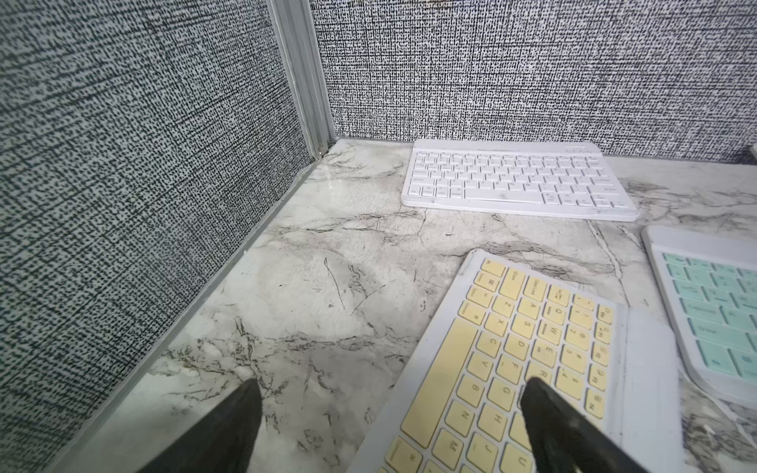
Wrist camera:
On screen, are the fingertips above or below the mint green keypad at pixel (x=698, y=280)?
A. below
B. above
A.
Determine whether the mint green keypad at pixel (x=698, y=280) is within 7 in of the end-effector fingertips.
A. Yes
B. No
B.
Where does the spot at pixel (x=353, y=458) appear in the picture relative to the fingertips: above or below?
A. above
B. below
B.
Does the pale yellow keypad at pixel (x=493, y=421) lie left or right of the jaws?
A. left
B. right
B.
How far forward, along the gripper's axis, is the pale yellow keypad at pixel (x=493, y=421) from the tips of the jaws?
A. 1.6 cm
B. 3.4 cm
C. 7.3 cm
B.
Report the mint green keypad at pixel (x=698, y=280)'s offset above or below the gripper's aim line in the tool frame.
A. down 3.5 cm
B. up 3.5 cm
A.
